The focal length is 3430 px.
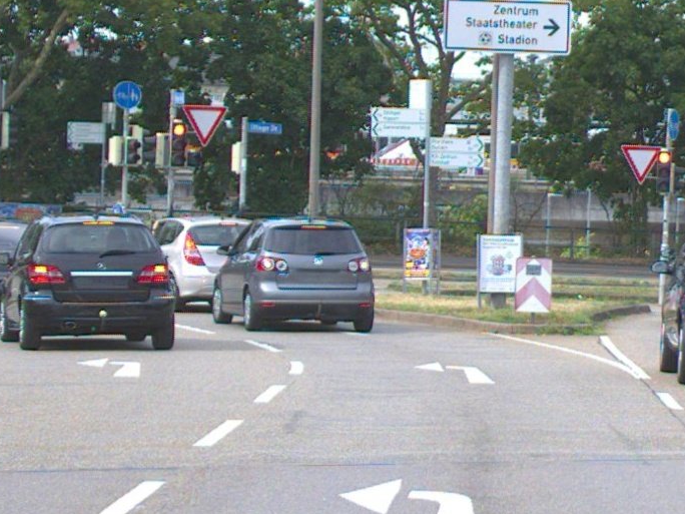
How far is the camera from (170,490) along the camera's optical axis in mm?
18180

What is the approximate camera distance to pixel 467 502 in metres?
17.5

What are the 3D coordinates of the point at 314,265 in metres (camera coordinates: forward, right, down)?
(46.31, -0.37, 0.11)

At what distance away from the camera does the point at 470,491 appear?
18183 mm

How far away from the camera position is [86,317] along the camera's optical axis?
39.5 meters

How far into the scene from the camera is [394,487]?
18.5 m

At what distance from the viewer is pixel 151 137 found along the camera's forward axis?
7508cm

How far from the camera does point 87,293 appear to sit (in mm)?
39364

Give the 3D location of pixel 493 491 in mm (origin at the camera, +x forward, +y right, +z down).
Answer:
(18176, 799, 1236)

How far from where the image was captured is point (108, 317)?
130 feet

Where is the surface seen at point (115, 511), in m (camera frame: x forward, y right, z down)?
(16.70, -1.09, 1.22)

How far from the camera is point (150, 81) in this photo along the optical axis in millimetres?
74861
